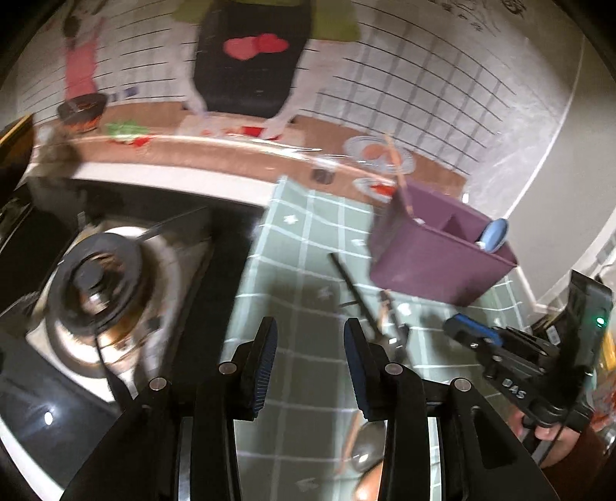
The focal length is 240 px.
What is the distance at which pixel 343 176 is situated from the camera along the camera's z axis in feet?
1.137

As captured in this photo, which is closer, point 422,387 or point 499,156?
point 422,387

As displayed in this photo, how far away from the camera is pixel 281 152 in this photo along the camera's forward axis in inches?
12.94

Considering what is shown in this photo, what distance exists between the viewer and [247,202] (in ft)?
1.007

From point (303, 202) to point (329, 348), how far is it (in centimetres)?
20.8

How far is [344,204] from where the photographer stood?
1.189 ft

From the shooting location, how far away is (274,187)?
0.331 m

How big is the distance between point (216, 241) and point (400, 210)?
200 mm

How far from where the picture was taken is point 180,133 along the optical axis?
1.000ft

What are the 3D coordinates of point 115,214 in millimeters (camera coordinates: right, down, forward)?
(-260, -62, 235)

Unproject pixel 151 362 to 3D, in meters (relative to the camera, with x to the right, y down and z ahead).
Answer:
(-0.127, 0.083, 0.146)

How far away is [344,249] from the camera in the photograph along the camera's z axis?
0.300 m

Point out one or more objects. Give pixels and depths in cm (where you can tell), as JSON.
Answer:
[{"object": "gas stove burner", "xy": [96, 285]}, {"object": "blue spoon", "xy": [495, 235], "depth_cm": 25.2}, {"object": "wooden shelf", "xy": [218, 155], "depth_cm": 32.9}, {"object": "metal spoon", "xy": [366, 447], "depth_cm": 15.1}, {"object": "purple divided utensil holder", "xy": [443, 254], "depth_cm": 21.7}, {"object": "green grid mat", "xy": [308, 239], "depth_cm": 29.1}]

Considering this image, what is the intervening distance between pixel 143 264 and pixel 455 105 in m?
0.440

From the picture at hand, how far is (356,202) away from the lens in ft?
1.216

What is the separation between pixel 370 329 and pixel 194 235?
206 mm

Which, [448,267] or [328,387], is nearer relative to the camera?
[328,387]

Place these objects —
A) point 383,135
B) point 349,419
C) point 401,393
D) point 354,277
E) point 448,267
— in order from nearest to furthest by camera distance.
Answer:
point 401,393 < point 349,419 < point 448,267 < point 354,277 < point 383,135
